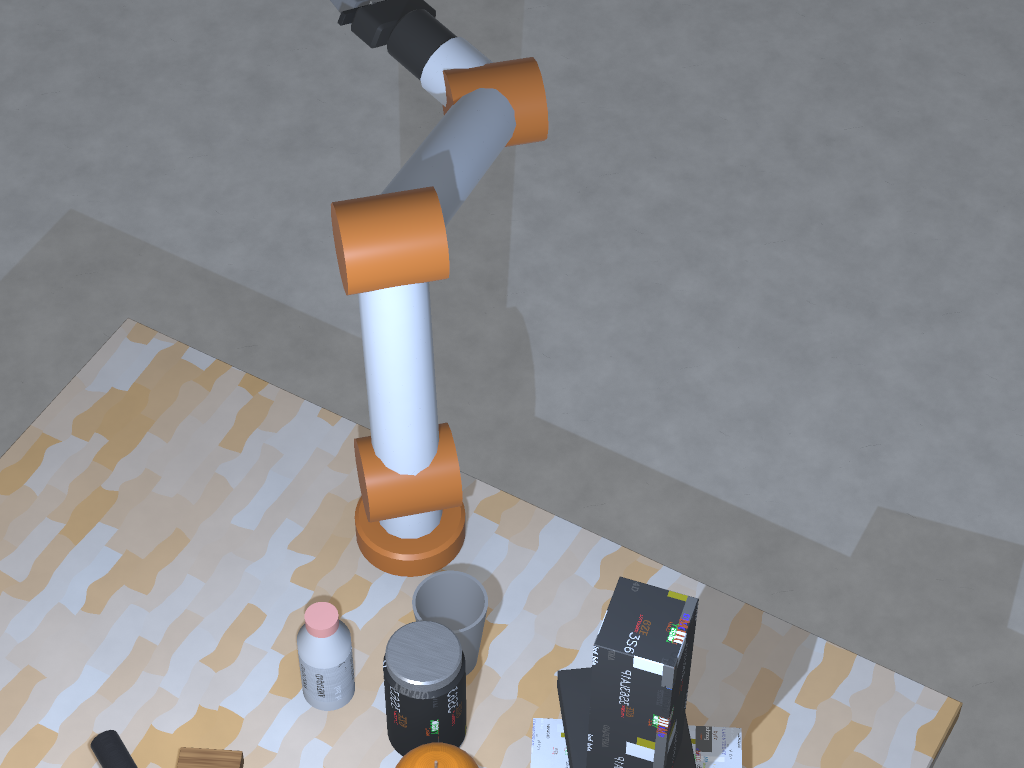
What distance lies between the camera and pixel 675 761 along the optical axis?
200.8 centimetres

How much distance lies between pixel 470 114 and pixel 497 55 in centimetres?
151.5

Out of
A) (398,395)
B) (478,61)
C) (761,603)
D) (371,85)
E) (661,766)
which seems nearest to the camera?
(661,766)

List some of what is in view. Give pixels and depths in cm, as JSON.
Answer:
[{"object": "jar", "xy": [424, 686], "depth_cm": 197.2}, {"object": "bottle", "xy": [325, 658], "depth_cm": 204.1}]

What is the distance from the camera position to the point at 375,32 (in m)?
2.21

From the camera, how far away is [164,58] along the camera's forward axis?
359.7 centimetres

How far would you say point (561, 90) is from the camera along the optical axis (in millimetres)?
3555

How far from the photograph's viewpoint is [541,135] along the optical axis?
219.2cm

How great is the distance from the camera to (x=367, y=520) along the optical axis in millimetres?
2201

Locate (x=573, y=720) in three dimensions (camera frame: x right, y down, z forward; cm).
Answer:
(5.5, 29.9, 203.4)

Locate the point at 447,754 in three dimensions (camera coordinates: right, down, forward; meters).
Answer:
(-0.056, 0.322, 1.991)

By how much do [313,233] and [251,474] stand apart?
112.1 cm

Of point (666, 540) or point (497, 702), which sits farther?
point (666, 540)

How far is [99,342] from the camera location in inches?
126.77

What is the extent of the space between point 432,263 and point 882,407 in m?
1.35

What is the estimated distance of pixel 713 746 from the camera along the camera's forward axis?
80.76 inches

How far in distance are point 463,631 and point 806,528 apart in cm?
106.0
